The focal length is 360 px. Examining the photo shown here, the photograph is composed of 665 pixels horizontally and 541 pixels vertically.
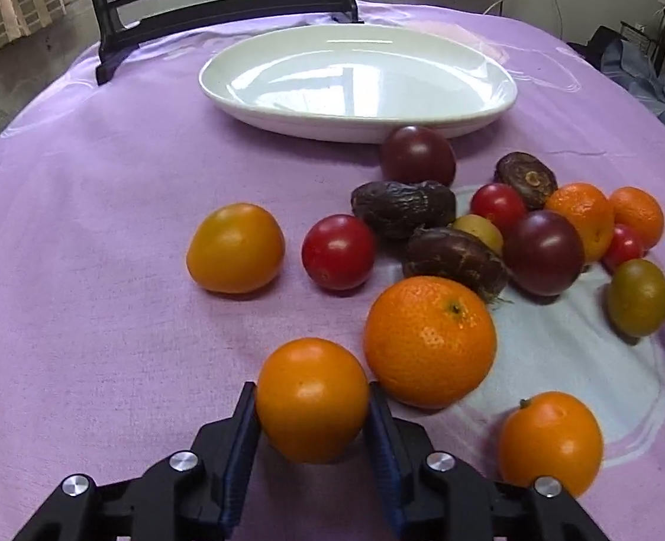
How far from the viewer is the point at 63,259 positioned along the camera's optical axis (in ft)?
0.539

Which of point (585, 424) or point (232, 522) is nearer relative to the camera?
point (232, 522)

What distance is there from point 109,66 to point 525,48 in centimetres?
59.1

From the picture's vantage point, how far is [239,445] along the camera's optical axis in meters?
0.083

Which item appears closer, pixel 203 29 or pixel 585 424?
pixel 585 424

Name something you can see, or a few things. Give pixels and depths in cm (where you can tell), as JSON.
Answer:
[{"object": "white oval plate", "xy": [358, 116]}, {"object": "small orange fruit", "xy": [312, 400], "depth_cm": 9.4}, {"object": "large orange", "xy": [430, 341], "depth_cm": 10.2}]

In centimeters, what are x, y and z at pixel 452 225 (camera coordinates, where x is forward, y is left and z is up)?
(15.8, -5.4, 2.1)

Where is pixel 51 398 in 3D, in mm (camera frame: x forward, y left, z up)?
(116, 122, -53)

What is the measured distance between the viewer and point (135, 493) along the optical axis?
6.4 cm

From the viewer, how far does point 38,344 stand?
13.1 cm

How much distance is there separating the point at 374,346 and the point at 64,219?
0.678 feet

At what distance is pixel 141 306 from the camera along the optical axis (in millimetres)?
147

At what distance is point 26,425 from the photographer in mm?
106

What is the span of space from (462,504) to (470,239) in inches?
3.61

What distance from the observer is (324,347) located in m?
0.107

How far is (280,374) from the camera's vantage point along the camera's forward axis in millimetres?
100

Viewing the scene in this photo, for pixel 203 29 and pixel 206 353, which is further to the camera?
pixel 203 29

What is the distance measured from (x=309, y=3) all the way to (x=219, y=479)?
0.547 m
